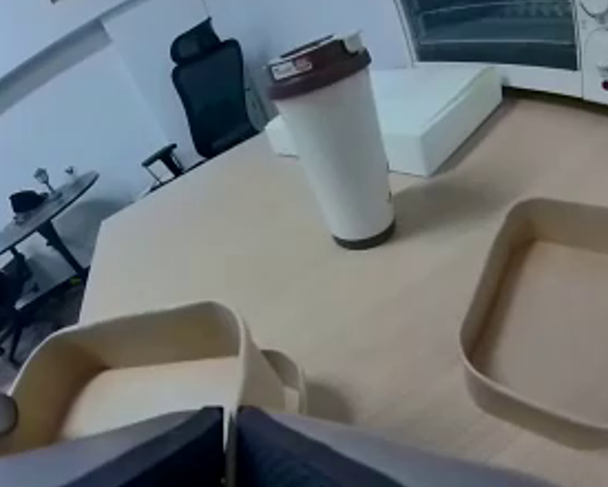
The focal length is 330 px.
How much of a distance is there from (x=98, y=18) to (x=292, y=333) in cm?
218.2

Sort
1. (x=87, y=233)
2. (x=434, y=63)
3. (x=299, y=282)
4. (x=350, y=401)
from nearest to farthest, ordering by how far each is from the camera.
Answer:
(x=350, y=401) → (x=299, y=282) → (x=434, y=63) → (x=87, y=233)

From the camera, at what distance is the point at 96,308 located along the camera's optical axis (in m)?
0.40

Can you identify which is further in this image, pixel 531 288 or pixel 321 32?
pixel 321 32

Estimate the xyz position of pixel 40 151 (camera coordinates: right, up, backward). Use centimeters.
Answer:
(-162.6, 59.7, -163.1)

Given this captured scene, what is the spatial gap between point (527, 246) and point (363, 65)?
0.19 m

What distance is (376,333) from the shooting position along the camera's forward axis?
10.07 inches

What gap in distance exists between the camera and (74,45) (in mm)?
1495

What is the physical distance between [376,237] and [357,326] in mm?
99

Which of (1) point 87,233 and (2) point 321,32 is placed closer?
(2) point 321,32

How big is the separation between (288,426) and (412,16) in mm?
699

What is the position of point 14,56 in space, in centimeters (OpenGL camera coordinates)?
(-161.6, 112.1, -130.6)

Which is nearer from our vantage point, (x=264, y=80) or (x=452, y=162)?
(x=452, y=162)

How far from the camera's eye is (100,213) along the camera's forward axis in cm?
195.3

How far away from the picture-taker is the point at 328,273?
1.068 ft

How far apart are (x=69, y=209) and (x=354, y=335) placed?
2260 millimetres

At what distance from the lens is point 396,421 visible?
0.20 m

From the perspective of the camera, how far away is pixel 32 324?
1.83 m

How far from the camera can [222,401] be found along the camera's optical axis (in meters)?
0.14

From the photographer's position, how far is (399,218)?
358 millimetres

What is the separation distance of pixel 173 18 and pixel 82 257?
172.0cm

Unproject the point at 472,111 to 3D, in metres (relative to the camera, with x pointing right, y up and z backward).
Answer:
(0.232, 0.174, -0.429)

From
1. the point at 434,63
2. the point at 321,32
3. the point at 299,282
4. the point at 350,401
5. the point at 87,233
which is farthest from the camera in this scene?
the point at 87,233
